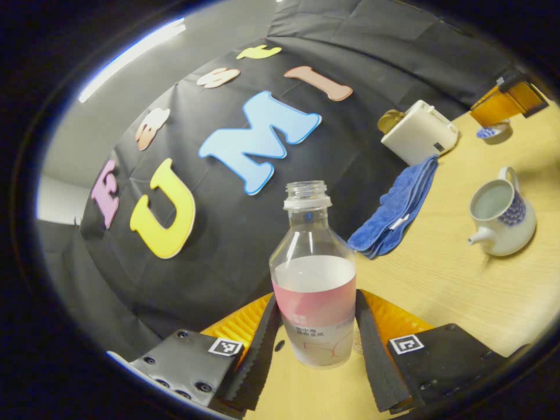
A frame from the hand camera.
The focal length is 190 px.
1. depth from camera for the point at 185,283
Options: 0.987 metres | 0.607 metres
0.607 metres
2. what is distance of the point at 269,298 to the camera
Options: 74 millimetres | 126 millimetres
126 millimetres
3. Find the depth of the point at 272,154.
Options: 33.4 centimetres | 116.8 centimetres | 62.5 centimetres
62.5 centimetres
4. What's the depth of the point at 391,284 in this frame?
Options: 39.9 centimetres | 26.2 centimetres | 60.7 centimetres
26.2 centimetres
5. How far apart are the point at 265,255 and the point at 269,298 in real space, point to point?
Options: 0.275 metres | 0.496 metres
0.496 metres
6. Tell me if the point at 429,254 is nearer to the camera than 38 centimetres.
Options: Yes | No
Yes
